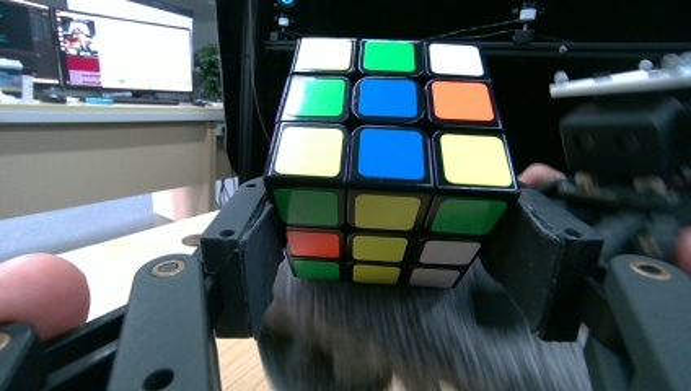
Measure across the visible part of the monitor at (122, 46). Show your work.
True span ~ 36.4 cm
Opposite edges: (119, 90), (125, 20)
Apparent span = sqrt((125 - 119)**2 + (90 - 20)**2) = 70 px
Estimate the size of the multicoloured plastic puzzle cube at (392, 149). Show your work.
True span ~ 8.2 cm
Opposite edges: (385, 284), (399, 42)
Apparent span = sqrt((399 - 385)**2 + (284 - 42)**2) = 242 px
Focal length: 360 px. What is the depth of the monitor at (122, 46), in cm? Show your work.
Distance from the camera = focal length * true span / apparent span = 360 * 36.4 / 70 = 187.2 cm
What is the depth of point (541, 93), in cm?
111.3
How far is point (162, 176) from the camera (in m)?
1.748
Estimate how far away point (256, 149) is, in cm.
167.5
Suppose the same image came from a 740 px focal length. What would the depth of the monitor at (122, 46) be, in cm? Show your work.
Distance from the camera = focal length * true span / apparent span = 740 * 36.4 / 70 = 384.8 cm
